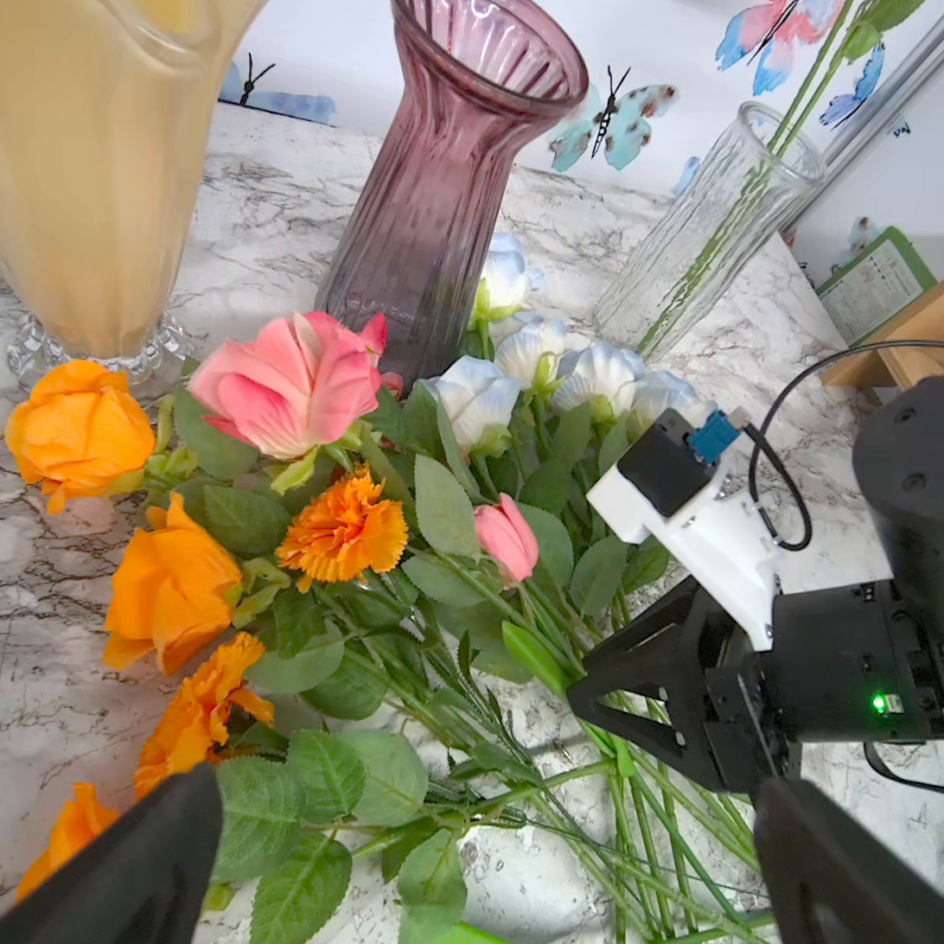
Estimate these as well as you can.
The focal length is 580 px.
If your eyes travel down the frame, which of the orange rose at (77, 436) or the purple vase at (411, 253) is the final one they meet?
Answer:
The orange rose.
Taking x as the pixel column, increasing rightward, which object would argmin over x return: the yellow vase at (48, 59) or the purple vase at (411, 253)?
Answer:
The yellow vase.
Does the orange rose at (77, 436) fail to be nearer the lens than the yellow vase at (48, 59)?
Answer:
Yes.
Should a gripper that must stay clear of the purple vase at (411, 253) avoid moving left from the orange rose at (77, 436), as seen by the camera?
Answer:
No.
From the viewpoint of someone looking out from the camera, is the orange rose at (77, 436) on their left or right?
Answer:
Left.
Suppose a person claims the orange rose at (77, 436) is closer to the lens than the yellow vase at (48, 59). Is that person right or wrong?
Answer:
Wrong.
